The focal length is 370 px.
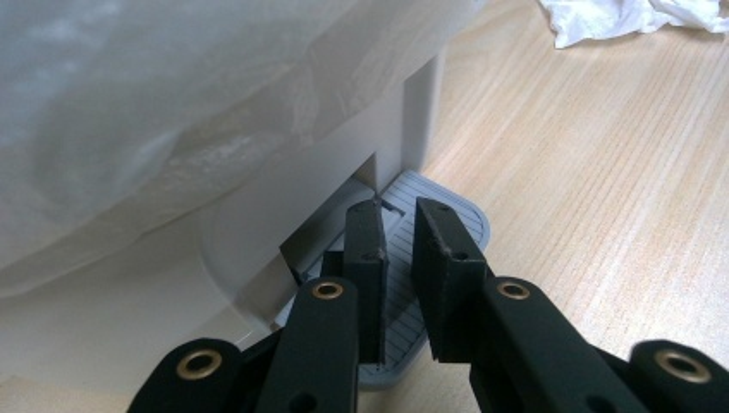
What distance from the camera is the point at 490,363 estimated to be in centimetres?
6.4

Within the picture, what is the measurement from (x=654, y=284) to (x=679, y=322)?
12 mm

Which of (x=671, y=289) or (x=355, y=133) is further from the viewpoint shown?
(x=671, y=289)

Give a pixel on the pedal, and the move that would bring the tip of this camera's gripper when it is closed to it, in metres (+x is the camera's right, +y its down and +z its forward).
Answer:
(475, 221), offset (0.026, -0.002, 0.010)

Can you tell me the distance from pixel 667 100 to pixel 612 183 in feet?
0.194

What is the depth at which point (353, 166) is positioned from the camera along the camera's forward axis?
88mm

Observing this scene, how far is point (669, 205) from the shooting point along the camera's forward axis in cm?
12.8

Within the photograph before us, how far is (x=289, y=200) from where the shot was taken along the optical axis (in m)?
0.076

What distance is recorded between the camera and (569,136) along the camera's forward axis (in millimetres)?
152

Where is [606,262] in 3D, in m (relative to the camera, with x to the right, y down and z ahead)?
(0.078, 0.018, 0.118)

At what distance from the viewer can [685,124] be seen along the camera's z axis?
0.151 m

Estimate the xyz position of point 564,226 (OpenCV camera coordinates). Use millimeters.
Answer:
(70, 7, 127)

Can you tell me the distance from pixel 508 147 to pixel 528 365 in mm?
118

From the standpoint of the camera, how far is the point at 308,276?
9.8 centimetres

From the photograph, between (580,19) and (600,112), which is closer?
(600,112)

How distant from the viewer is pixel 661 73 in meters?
0.171

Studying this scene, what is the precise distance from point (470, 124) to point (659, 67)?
98mm

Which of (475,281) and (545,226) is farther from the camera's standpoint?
(545,226)
